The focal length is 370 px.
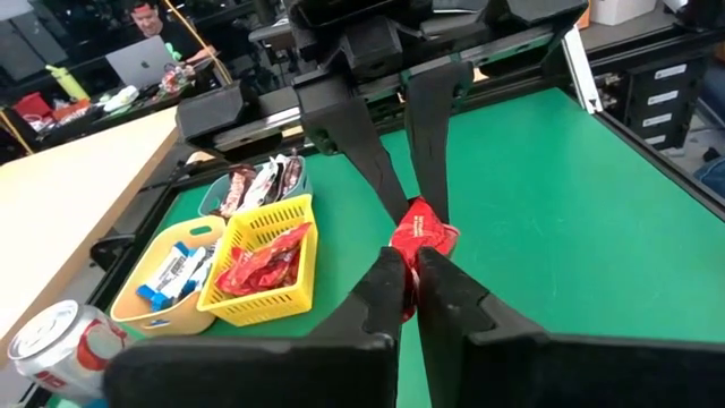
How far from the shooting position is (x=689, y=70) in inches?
22.93

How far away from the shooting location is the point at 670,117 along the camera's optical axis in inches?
24.84

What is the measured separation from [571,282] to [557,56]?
1.349 ft

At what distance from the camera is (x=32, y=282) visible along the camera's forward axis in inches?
22.59

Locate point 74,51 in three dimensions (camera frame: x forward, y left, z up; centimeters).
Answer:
(293.8, 236.2, 126.7)

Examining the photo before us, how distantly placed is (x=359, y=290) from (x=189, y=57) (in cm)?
270.2

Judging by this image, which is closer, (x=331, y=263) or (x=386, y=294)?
(x=386, y=294)

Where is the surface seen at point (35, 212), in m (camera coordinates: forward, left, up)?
(0.813, 0.739, -0.010)

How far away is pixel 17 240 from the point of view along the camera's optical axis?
0.72 meters

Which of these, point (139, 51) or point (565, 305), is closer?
point (565, 305)

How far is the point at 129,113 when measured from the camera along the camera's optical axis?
1758 millimetres

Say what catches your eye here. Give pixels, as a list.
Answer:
- rounded yellow tub (171, 278)

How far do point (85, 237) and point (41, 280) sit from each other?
9.6 cm

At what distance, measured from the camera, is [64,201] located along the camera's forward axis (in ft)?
2.68

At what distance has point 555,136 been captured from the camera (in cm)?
50.3

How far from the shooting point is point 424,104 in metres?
0.16

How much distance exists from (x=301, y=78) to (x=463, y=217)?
319mm

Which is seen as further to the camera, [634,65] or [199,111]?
[634,65]
